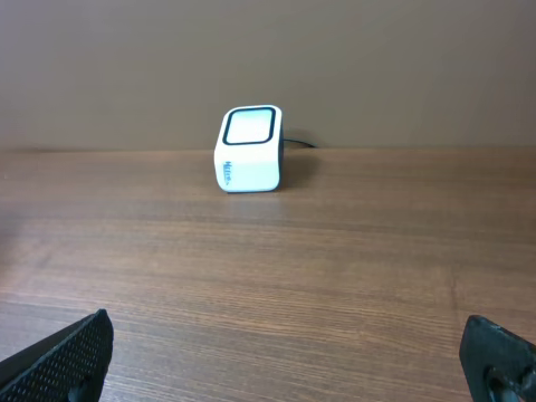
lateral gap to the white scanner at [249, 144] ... 5.4 centimetres to the left.
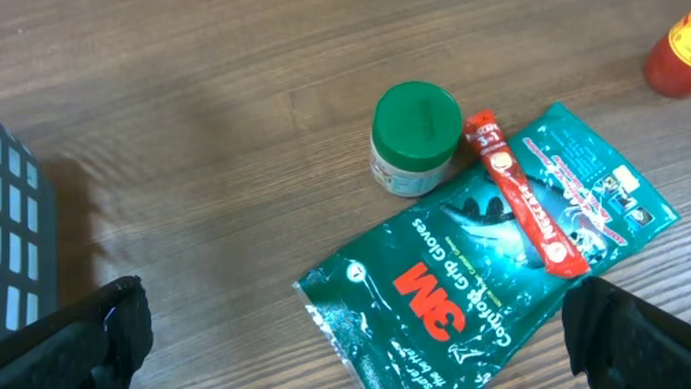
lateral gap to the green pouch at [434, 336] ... 5.1 centimetres to the right.
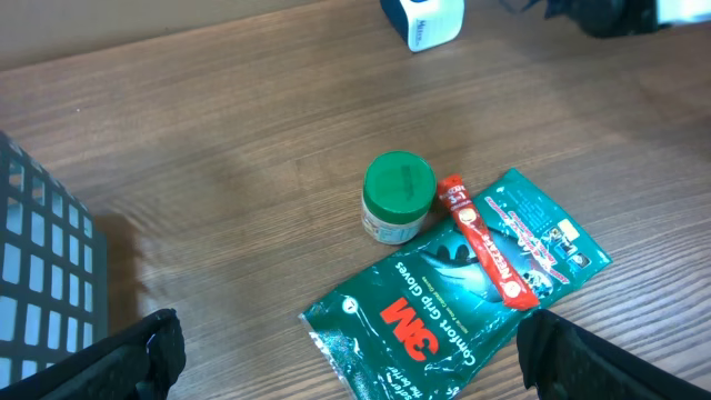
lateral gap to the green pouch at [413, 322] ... 5.4 centimetres to the right.
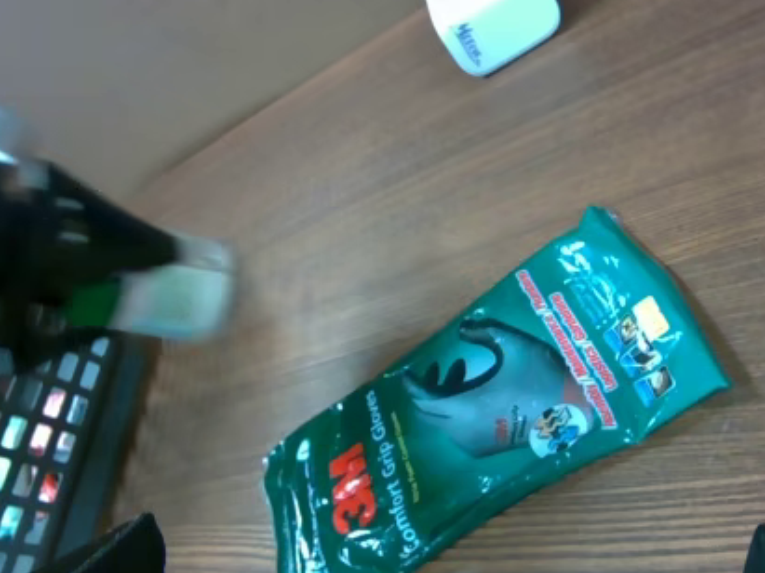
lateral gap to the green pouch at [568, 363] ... 6.0 centimetres to the right.
